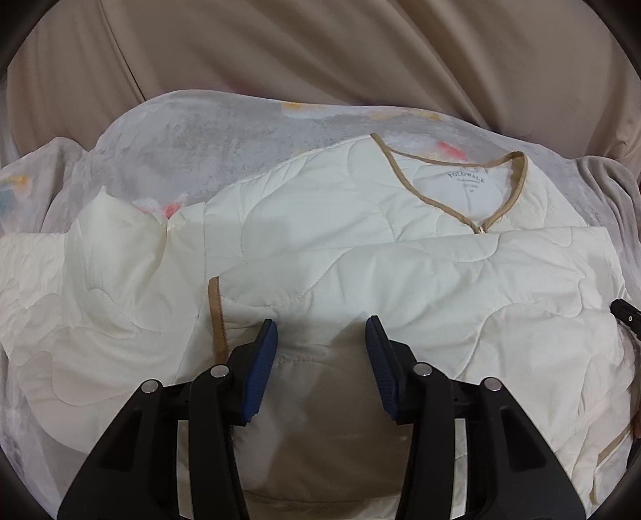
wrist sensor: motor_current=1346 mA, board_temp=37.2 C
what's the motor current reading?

1346 mA

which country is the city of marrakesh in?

morocco

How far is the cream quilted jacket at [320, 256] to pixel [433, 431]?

~10.4 centimetres

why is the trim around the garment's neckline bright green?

the neckline trim is actually tan-brown, not green.

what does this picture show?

a robot gripper's black jaws with blue pads reach over a white quilted garment with tan trim, lying on a grey patterned cloth.

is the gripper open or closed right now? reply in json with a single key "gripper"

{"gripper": "open"}

